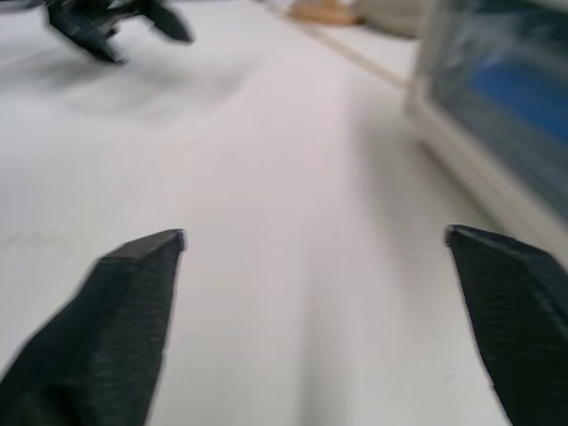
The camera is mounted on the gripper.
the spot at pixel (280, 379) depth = 7.4 inches
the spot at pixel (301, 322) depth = 8.4 inches
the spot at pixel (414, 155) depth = 13.3 inches
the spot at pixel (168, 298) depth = 3.5 inches
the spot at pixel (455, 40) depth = 12.2 inches
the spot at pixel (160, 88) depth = 16.8 inches
